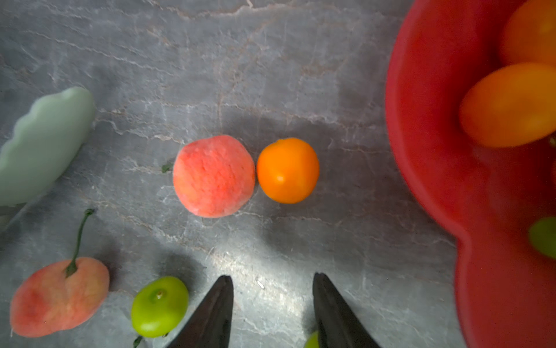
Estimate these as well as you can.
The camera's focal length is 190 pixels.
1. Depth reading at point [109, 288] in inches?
It's about 5.7 in away.
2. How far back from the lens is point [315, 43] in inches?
Approximately 4.6 in.
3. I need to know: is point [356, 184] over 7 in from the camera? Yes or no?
no
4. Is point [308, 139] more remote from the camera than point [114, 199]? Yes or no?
no
